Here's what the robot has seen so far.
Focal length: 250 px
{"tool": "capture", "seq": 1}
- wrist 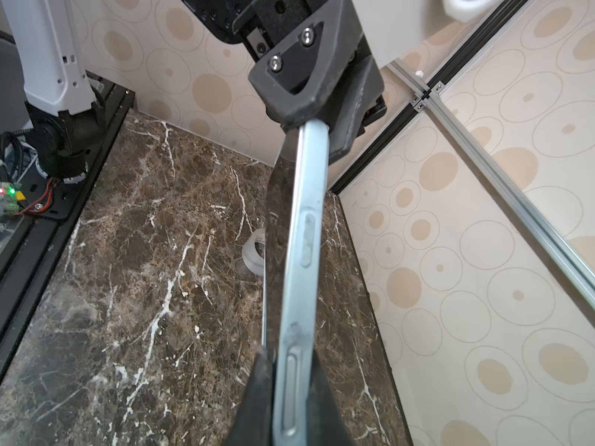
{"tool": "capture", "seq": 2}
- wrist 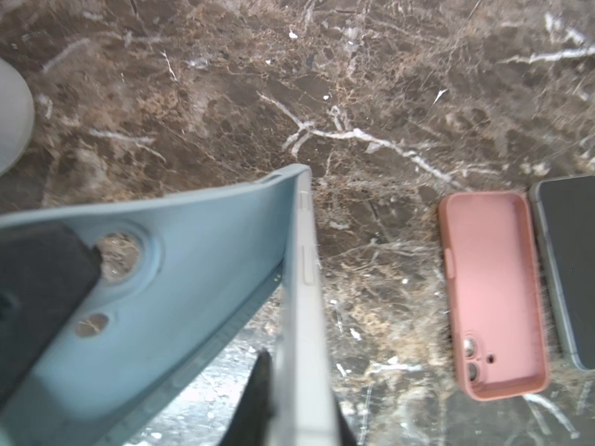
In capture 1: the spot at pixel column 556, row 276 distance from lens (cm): 47.4
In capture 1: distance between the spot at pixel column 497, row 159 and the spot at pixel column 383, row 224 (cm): 32.3
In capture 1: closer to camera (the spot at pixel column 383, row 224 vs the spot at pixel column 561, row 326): spot at pixel column 561, row 326
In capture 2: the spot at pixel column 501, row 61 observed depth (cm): 23.4
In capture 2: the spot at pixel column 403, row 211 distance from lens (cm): 21.0
